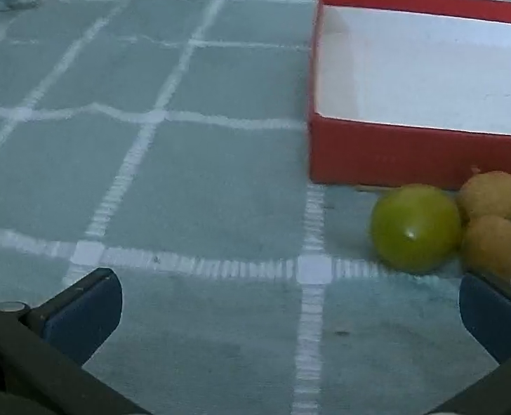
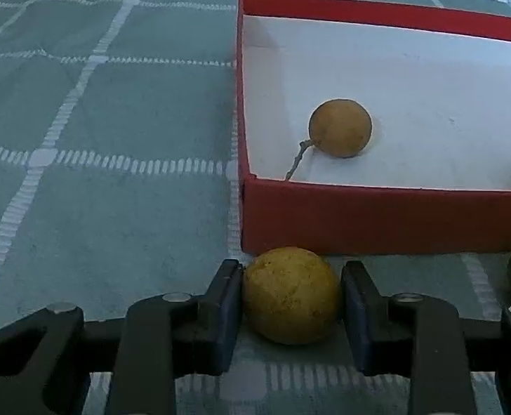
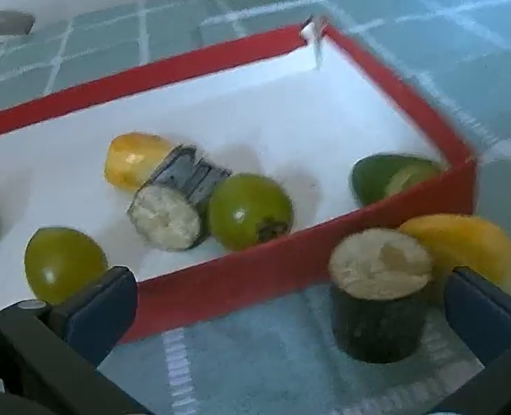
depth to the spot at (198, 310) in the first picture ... 183 millimetres
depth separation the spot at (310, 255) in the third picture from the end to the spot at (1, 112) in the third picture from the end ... 90 millimetres
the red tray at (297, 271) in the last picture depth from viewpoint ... 193 millimetres
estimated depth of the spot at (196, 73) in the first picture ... 325 millimetres
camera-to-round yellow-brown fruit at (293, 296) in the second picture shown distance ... 139 millimetres
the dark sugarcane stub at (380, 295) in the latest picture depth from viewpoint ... 150 millimetres
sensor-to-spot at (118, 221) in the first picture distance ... 220 millimetres
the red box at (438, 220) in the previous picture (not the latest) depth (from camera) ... 177 millimetres
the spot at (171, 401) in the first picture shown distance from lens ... 154 millimetres
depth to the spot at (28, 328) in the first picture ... 96 millimetres
